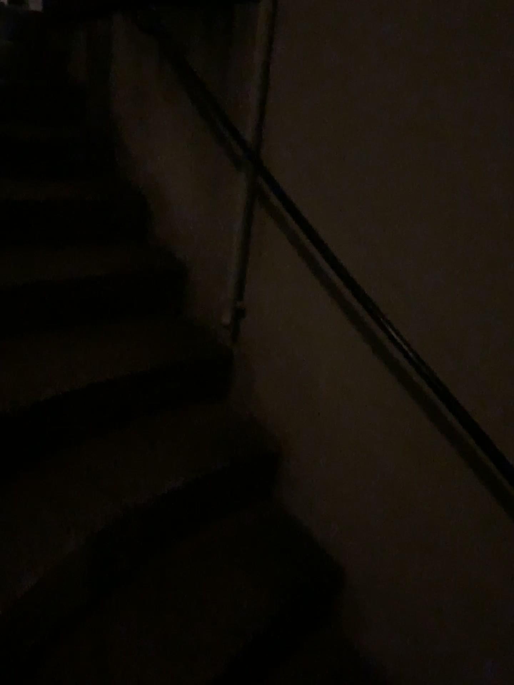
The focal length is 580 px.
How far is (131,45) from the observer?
215 centimetres

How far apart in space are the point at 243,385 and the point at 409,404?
2.18 ft

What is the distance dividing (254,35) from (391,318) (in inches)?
34.2

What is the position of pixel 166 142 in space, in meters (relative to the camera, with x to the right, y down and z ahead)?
(-0.31, -0.67, 2.01)

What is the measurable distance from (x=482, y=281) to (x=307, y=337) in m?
0.54

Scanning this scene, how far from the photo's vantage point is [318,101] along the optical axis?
1383mm

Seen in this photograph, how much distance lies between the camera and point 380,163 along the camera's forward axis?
1255 millimetres

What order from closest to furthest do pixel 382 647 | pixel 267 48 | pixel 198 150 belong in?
pixel 382 647
pixel 267 48
pixel 198 150

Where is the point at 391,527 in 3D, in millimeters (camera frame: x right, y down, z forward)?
(317, 452, 1353)

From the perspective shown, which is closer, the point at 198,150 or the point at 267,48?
the point at 267,48

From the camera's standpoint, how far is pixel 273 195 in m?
1.58

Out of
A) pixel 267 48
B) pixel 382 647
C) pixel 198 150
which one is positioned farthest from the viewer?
pixel 198 150

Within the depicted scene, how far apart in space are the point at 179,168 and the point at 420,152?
102 cm

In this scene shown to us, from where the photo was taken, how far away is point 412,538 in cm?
130

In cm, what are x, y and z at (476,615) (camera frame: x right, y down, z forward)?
(45, 57, 118)

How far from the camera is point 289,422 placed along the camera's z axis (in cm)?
164

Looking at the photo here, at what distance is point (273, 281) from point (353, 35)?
0.65 metres

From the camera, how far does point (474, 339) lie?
1118 mm

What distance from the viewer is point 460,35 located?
107cm

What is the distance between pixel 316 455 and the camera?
1555mm

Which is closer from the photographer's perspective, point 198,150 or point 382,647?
point 382,647

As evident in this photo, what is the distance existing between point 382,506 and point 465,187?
0.74 metres
